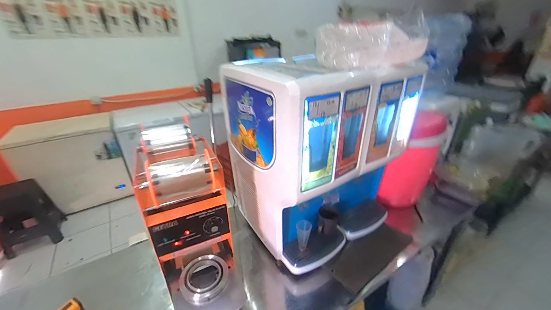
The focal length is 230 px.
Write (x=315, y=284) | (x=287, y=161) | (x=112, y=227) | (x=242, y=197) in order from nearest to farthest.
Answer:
(x=287, y=161)
(x=315, y=284)
(x=242, y=197)
(x=112, y=227)

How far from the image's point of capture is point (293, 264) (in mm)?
807

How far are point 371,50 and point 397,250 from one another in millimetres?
970

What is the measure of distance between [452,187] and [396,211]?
1.226 feet

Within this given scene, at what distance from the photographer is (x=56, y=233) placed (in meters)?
2.054

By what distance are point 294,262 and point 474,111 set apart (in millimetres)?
1380

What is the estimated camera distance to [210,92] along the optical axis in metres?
0.741

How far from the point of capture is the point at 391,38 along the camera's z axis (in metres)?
0.632

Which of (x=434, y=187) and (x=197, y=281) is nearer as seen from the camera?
(x=197, y=281)

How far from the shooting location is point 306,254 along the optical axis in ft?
2.675

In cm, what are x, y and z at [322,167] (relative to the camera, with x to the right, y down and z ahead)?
(13.4, 3.5, 65.9)

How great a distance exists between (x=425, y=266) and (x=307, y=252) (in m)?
0.732

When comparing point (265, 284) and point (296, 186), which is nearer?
point (296, 186)

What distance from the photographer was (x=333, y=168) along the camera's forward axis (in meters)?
0.672

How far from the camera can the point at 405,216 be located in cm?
110.1

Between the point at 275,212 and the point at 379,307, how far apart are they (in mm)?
1112

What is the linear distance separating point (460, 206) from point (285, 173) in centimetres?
114.0

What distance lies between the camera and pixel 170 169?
1.782 ft

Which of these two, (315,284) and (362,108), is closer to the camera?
(362,108)

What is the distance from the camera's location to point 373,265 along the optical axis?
1210 millimetres

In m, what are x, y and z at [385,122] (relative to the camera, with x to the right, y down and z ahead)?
(0.358, -0.105, 0.753)

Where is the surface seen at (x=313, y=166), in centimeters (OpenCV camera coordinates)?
(10.2, 3.0, 62.7)

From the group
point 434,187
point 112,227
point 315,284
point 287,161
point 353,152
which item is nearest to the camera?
point 287,161
